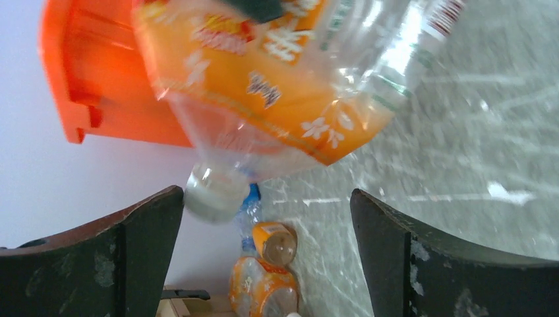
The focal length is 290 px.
In a straight line, how far is the bottle @ (262, 290) from the fingertips? about 34.7 centimeters
